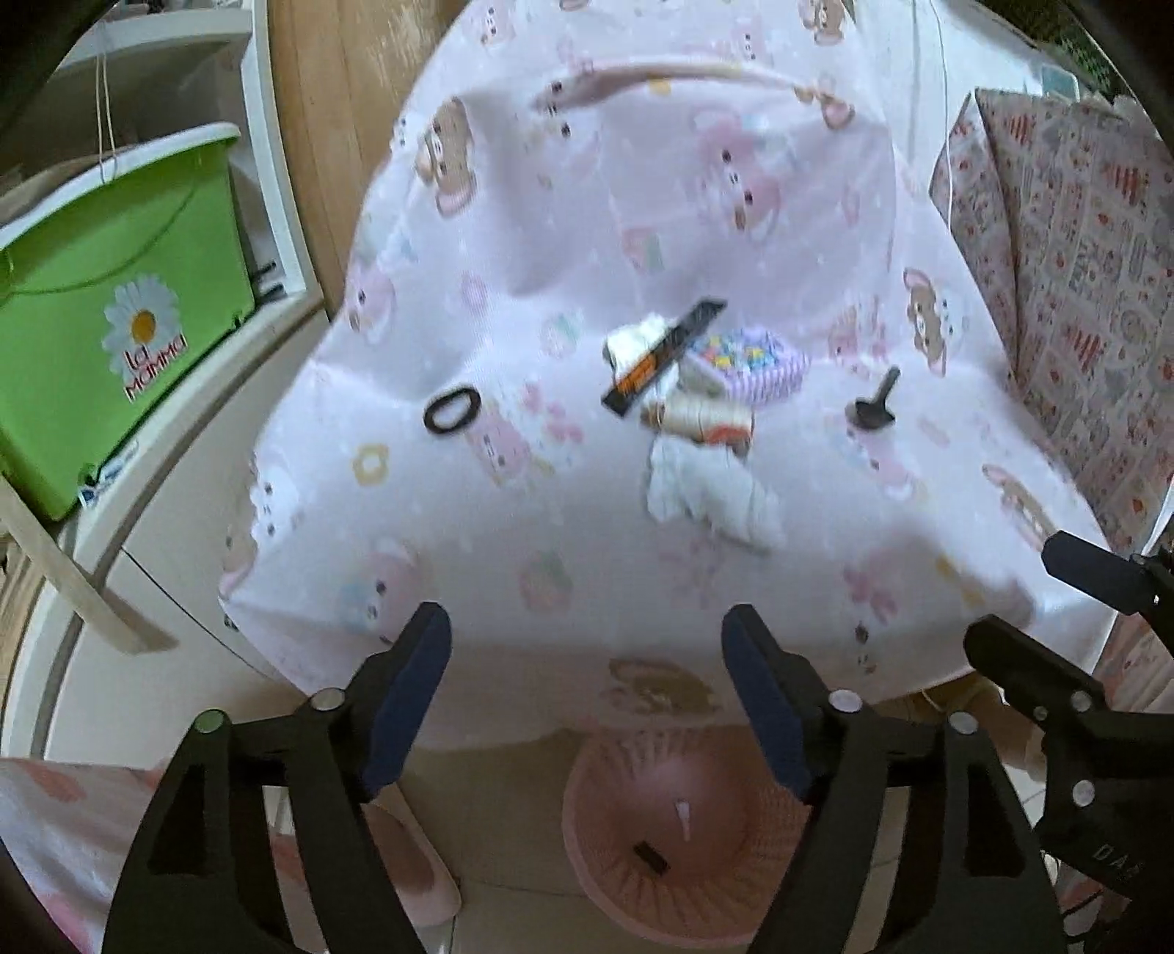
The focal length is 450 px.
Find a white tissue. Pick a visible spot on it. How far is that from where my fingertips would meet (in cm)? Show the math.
Where the fingertips would meet: at (583, 607), depth ≈ 13.1 cm
White tissue: at (703, 481), depth ≈ 19.5 cm
Ahead = object depth - fingertip depth = 19.5 - 13.1 = 6.4 cm
Right of the fingertips ≈ 5.3 cm
Down from the fingertips ≈ -3.8 cm
Total distance = √(ahead² + right² + down²) = √(6.4² + 5.3² + (-3.8)²) = 9.1 cm
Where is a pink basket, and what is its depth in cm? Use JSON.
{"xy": [682, 833], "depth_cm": 41.1}
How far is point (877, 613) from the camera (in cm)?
15.7
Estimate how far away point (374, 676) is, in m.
0.08
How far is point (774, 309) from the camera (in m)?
0.28
